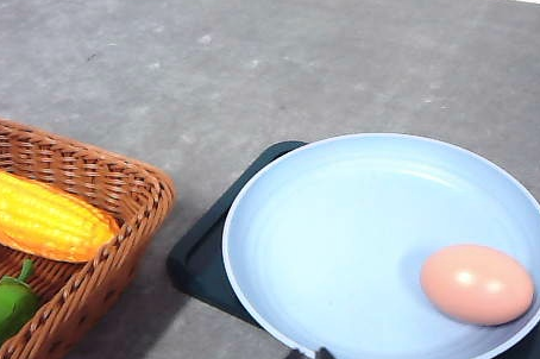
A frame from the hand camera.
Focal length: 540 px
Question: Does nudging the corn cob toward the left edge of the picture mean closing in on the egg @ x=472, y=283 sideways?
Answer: no

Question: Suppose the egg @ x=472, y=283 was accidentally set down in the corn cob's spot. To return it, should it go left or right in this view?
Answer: right

